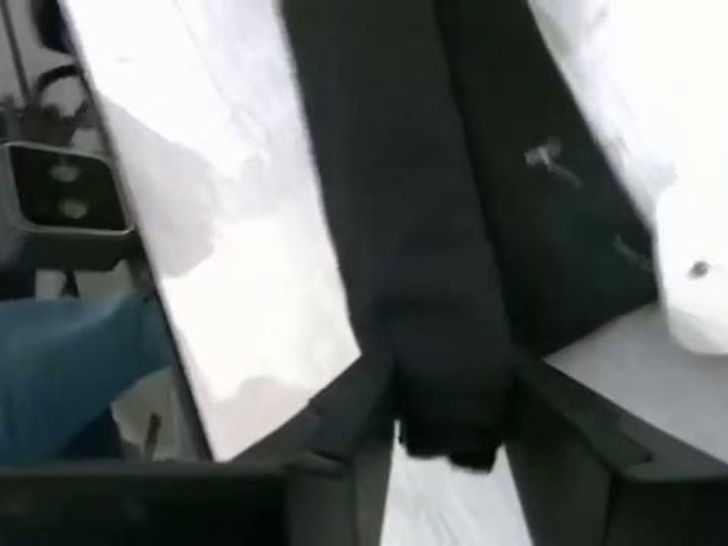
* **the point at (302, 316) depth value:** 17.4 cm
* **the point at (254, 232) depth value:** 19.0 cm
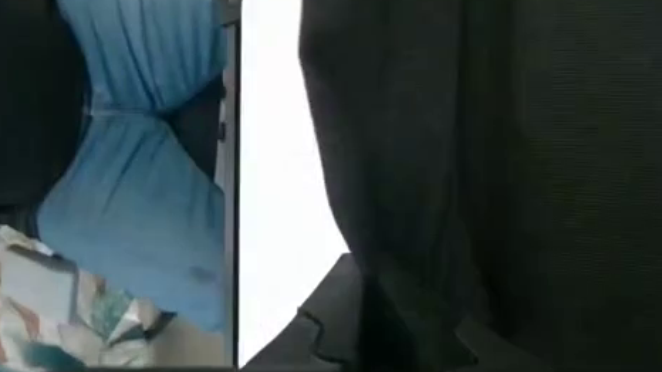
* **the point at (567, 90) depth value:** 11.5 cm
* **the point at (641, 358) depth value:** 10.5 cm
